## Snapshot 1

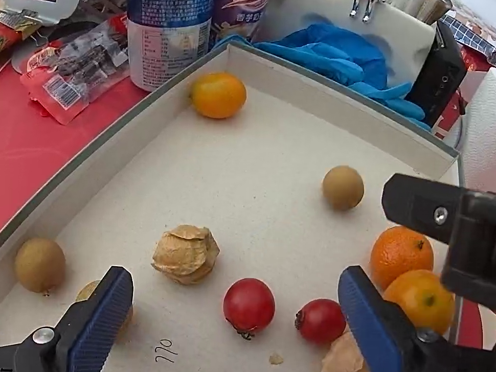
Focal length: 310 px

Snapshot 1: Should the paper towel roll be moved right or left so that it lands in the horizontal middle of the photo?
Left.
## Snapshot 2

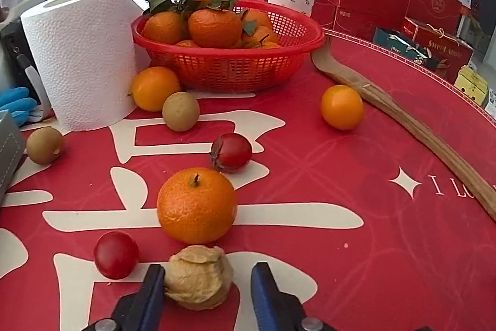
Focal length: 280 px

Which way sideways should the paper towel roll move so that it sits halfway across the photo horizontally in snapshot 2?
Right.
